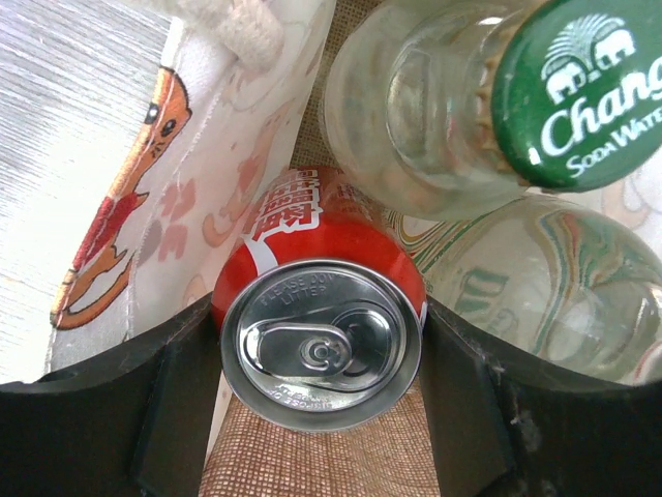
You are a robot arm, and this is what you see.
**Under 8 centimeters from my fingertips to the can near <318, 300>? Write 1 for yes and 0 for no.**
1

